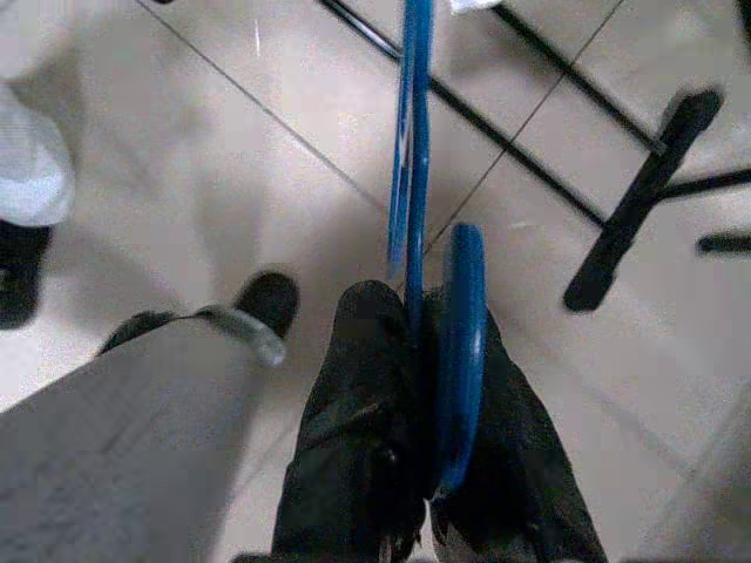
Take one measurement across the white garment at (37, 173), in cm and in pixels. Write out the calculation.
Actual span ≈ 12.8 cm
Opposite edges: (37, 113), (37, 225)
Span in pixels = 225 - 113 = 112 px
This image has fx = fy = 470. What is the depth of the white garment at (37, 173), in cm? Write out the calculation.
Depth = focal length * actual span / span in pixels = 470 * 12.8 / 112 = 53.7 cm
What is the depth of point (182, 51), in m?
0.586
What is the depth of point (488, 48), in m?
0.633
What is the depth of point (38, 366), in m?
0.571
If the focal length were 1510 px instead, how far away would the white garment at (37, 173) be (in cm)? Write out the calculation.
Depth = focal length * actual span / span in pixels = 1510 * 12.8 / 112 = 172.6 cm
